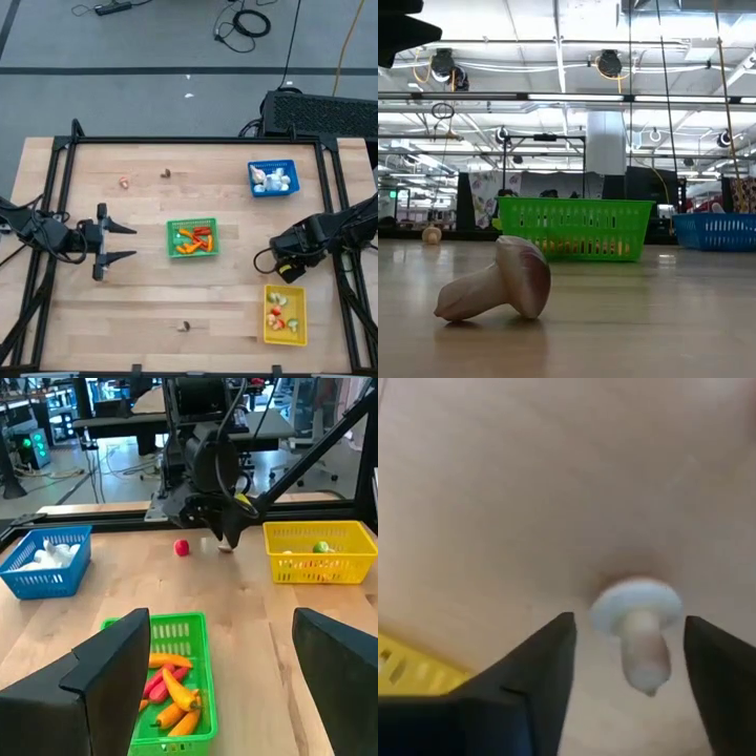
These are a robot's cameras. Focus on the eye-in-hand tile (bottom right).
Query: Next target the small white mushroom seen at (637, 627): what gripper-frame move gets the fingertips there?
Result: Right: 0.0 cm, up: 0.4 cm, back: 0.6 cm
